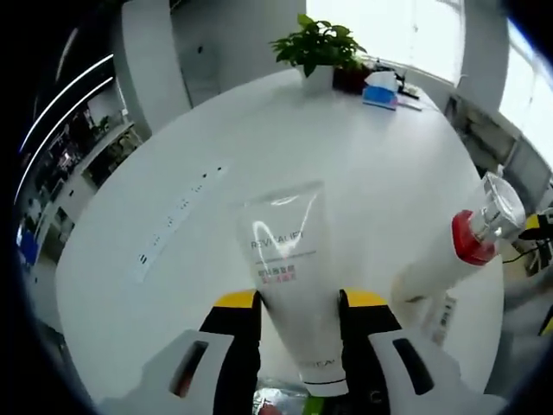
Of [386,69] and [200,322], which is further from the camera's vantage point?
[386,69]

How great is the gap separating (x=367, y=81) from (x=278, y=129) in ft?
1.34

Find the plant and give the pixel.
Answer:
[318, 45]

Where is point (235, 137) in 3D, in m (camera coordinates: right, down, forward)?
(-0.151, -0.190, 0.419)

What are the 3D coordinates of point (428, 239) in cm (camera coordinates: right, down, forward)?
(19.7, 3.8, 21.6)

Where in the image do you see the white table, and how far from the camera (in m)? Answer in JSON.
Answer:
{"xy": [258, 138], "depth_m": 0.403}

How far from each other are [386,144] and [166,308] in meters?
0.52

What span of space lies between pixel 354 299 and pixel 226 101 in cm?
87.7

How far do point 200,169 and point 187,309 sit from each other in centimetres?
28.2

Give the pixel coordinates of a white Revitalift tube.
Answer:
(287, 260)

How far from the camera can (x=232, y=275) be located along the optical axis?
0.21 m

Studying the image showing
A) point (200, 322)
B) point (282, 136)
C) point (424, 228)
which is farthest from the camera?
point (282, 136)

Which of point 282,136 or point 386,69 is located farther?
point 386,69

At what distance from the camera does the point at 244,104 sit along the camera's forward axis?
608 millimetres

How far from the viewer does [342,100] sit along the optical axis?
0.57 meters

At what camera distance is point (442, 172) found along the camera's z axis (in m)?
0.30

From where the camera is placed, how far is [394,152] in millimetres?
347

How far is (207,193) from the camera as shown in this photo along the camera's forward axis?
0.982 feet

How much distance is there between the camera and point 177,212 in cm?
27.8

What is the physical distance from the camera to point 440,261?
191mm
